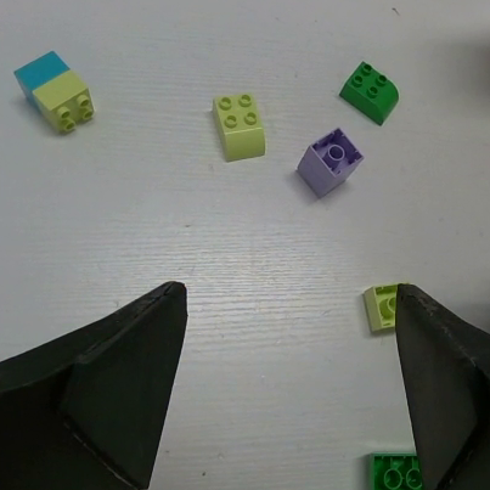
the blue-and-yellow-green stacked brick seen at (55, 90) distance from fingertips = 273 mm
